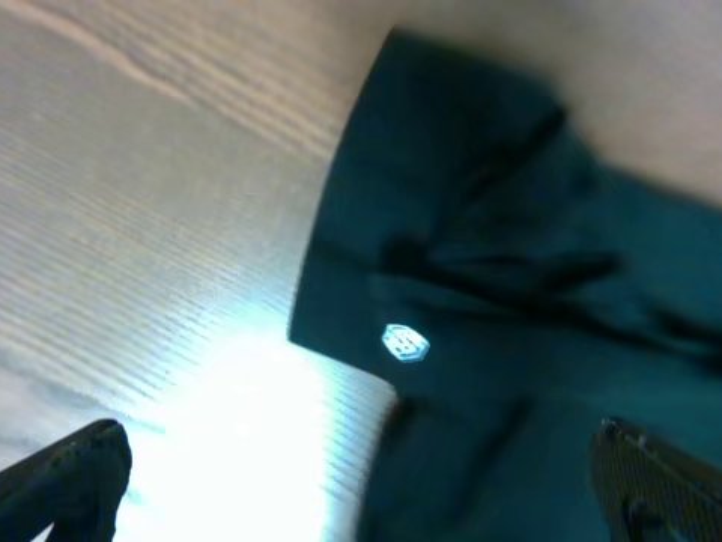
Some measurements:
* **estimated 3D distance, the spot at pixel (122, 151) to the spot at pixel (94, 222):** 46 millimetres.
* **sensor-to-spot at pixel (260, 35) distance:** 287 millimetres.
* **camera-to-spot at pixel (634, 104) distance:** 293 millimetres.
* **the spot at pixel (94, 222) depth from viewpoint:** 294 millimetres.
* **the spot at pixel (139, 70) to the spot at pixel (339, 166) dist:** 131 millimetres.
